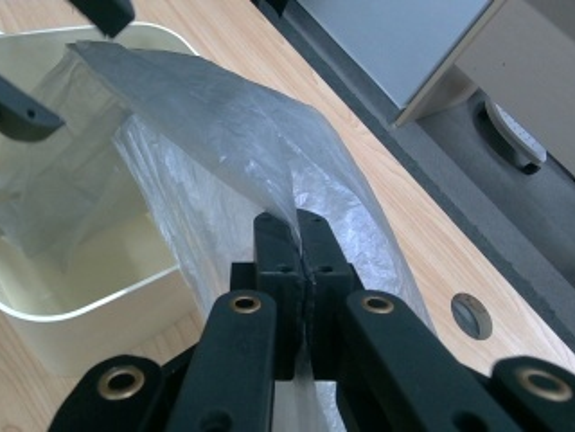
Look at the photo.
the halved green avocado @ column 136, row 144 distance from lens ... halved green avocado not visible
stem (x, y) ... not in frame
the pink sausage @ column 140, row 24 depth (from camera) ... pink sausage not found
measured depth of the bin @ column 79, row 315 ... 139mm
